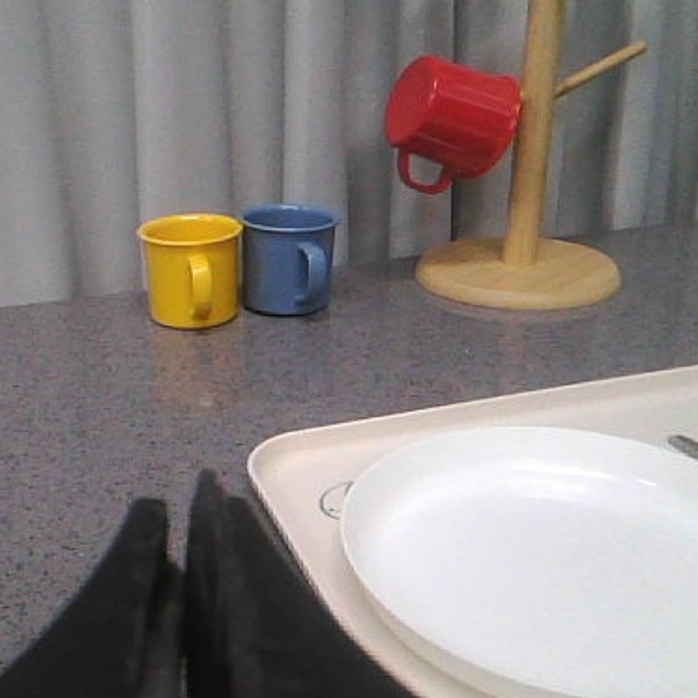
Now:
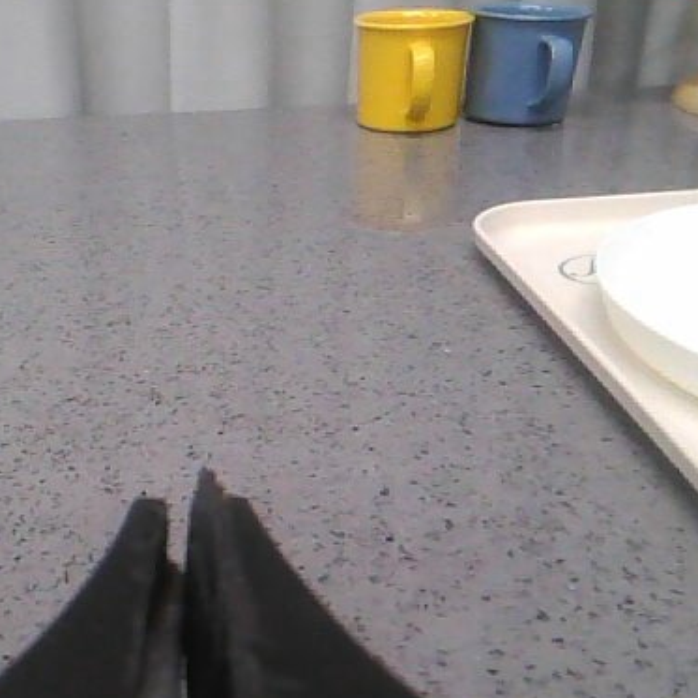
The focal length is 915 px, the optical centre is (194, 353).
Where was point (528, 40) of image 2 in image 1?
[288, 247]
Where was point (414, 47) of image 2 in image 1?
[192, 261]
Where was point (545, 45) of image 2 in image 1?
[302, 252]
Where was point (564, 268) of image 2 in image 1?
[324, 502]
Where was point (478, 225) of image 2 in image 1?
[250, 463]
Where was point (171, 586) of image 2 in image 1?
on the gripper
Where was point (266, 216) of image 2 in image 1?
[70, 450]
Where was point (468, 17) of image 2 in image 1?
[237, 228]
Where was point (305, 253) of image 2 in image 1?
[106, 499]
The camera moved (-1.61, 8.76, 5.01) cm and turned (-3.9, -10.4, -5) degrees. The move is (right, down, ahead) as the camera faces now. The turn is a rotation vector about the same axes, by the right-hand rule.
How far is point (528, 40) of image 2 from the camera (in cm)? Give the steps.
In image 1: (288, 247)
Lens distortion: small
With the camera's turn undone = (288, 247) rotated by (3.9, 10.4, 5) degrees = (475, 195)
Shift in y = 195 - 40 = 155 px
Pixels from centre = 195 - 353 = -158 px
Depth = (focal length × move down - pixels from centre × move ahead) / shift = (915 × 8.76 - (-158) × 5.01) / 155 = (8015.4 - (-791.58)) / 155 = 8806.98 / 155 = 56.8 cm
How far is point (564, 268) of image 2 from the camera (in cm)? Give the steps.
In image 1: (324, 502)
Lens distortion: small
With the camera's turn undone = (324, 502) rotated by (3.9, 10.4, 5) degrees = (486, 462)
Shift in y = 462 - 268 = 194 px
Pixels from centre = 462 - 353 = 109 px
Depth = (focal length × move down - pixels from centre × move ahead) / shift = (915 × 8.76 - 109 × 5.01) / 194 = (8015.4 - 546.09) / 194 = 7469.31 / 194 = 38.5 cm
